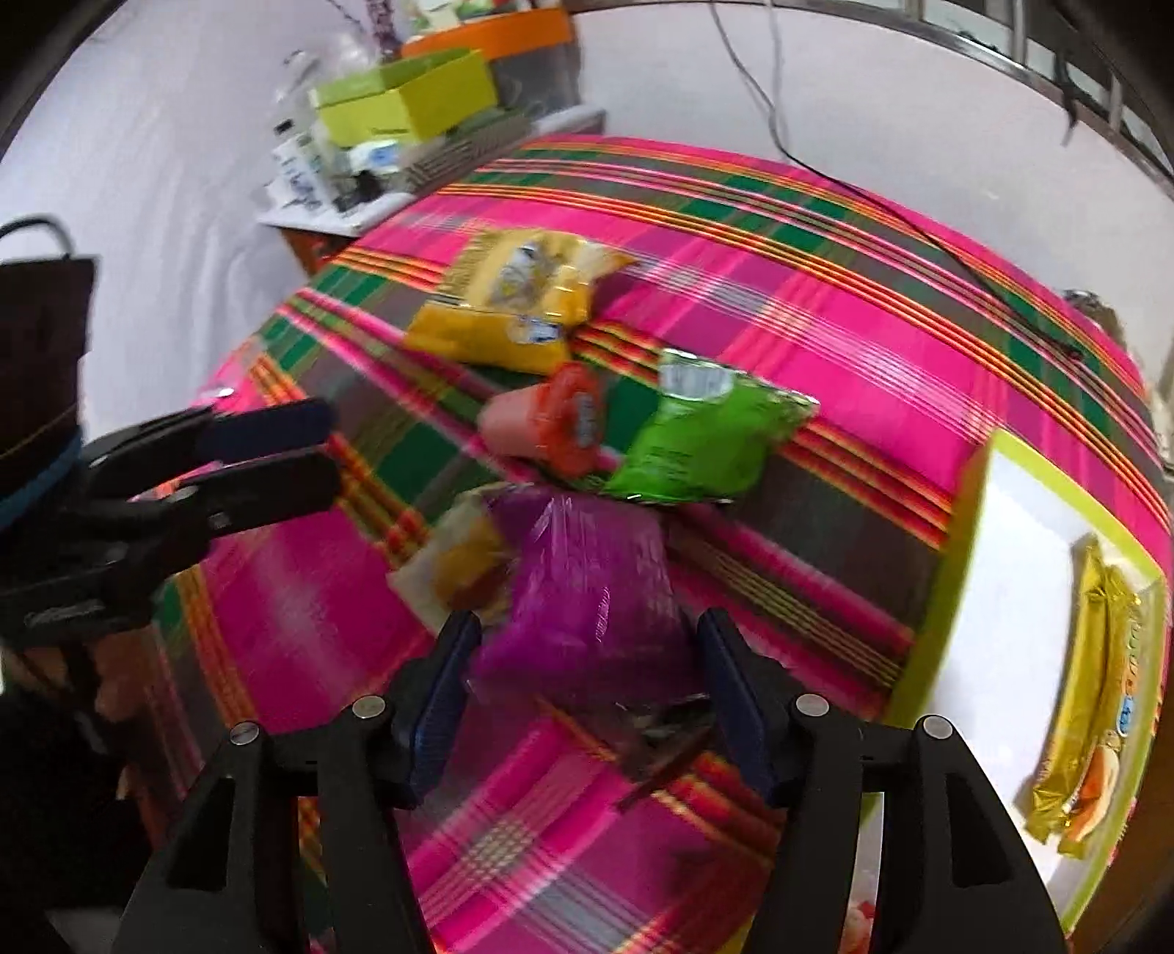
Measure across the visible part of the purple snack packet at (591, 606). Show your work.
Actual size ≈ 5.5 cm
Opposite edges: (582, 704), (603, 498)
Size in pixels = √((603 − 582)² + (704 − 498)²) = 207 px
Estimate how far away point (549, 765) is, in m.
0.135
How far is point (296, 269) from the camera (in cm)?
93.5
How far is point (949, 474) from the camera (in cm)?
15.8
